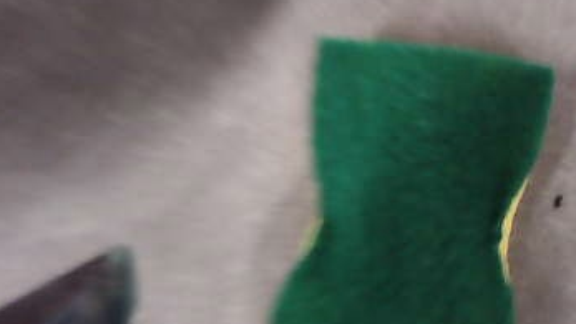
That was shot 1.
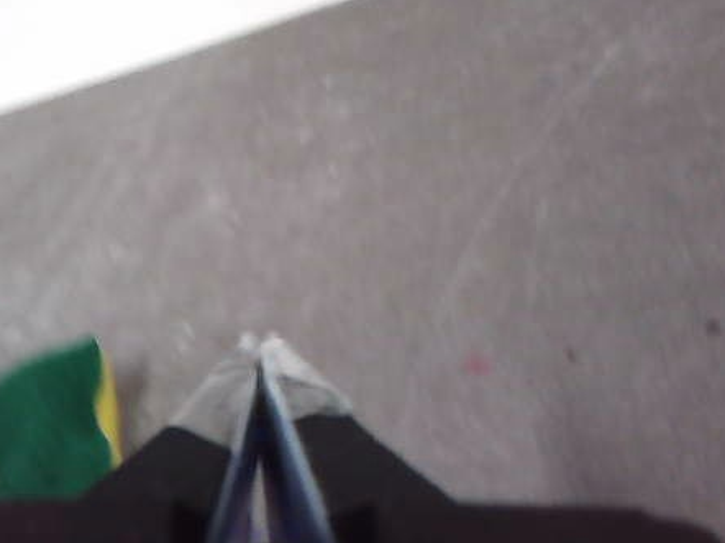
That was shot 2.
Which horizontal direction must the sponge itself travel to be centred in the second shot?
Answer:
right
